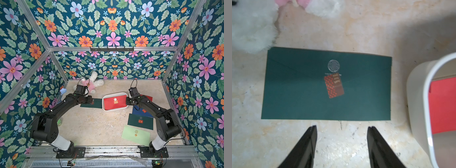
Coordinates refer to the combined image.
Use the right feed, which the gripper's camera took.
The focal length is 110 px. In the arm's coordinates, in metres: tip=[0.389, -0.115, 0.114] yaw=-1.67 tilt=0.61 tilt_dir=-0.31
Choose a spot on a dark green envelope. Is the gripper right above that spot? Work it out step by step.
Dark green envelope: at (301, 93)
Going straight down, the gripper lands at: (336, 107)
Offset right in the picture ≈ -0.059 m
Offset up in the picture ≈ 0.024 m
Picture right, in the arm's axes = (cos(yaw), sin(yaw)) = (cos(-1.67), sin(-1.67)) = (-0.099, -0.995)
Picture up, in the arm's axes = (-sin(yaw), cos(yaw)) = (0.995, -0.099)
Move = offset right · picture right + offset up · picture up = -0.059 · (-0.099, -0.995) + 0.024 · (0.995, -0.099) = (0.030, 0.056) m
Target = tip + move = (0.389, -0.115) + (0.030, 0.056) = (0.419, -0.059) m
Length of the move = √(0.030² + 0.056²) = 0.064 m
Lined up (within 0.02 m)? 0.064 ≥ 0.02, so no
